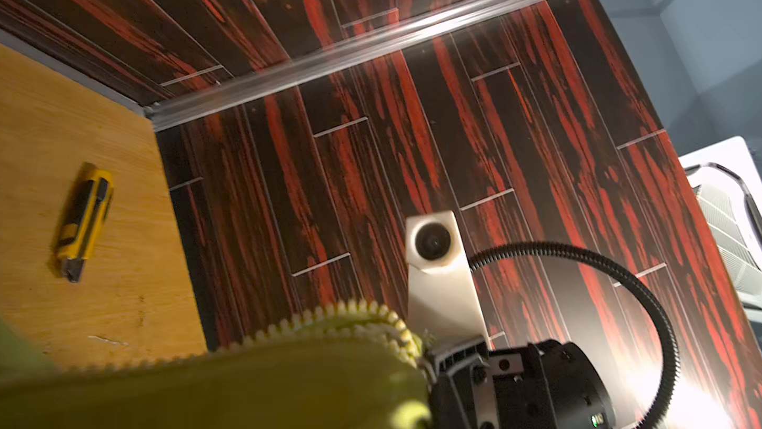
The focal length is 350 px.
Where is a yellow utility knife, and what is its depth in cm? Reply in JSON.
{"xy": [89, 209], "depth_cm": 42.8}
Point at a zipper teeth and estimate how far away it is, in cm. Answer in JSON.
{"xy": [356, 319], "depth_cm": 10.4}
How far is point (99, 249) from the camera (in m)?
0.443
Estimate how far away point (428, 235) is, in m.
0.216
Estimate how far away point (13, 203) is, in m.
0.362
